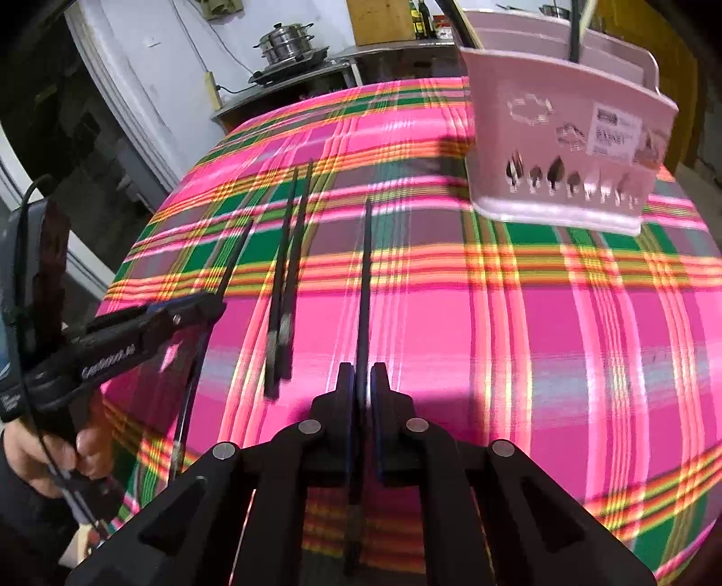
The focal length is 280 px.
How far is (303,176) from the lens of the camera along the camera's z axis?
0.256m

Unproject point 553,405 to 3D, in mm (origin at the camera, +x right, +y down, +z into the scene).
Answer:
(90, 48, 99)

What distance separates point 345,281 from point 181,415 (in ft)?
0.478

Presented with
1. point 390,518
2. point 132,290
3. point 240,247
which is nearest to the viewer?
point 390,518

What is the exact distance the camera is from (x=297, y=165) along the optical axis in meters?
0.276

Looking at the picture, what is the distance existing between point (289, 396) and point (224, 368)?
0.055 metres

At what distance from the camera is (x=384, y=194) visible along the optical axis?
0.671 ft

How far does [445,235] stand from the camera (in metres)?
0.167

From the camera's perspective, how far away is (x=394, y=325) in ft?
0.471

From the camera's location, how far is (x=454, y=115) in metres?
0.261

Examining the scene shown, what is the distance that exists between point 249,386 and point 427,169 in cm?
21.0

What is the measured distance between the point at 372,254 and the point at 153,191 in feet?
6.760

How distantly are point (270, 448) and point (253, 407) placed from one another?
8.2 centimetres

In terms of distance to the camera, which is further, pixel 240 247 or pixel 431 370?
pixel 240 247

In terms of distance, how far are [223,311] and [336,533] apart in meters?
0.162

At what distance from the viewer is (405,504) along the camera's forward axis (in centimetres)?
9.6

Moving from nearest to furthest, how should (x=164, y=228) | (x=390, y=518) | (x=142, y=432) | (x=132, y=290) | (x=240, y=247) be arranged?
(x=390, y=518) → (x=142, y=432) → (x=240, y=247) → (x=132, y=290) → (x=164, y=228)

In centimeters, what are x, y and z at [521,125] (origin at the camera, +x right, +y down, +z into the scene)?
(8.8, -9.6, 10.8)

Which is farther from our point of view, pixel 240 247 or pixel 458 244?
pixel 240 247

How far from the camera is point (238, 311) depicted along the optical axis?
0.182 metres

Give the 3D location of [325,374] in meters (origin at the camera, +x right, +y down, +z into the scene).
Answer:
(-0.018, 0.037, 0.140)

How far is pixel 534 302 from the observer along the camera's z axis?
12.7 centimetres

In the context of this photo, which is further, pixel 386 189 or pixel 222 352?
pixel 386 189
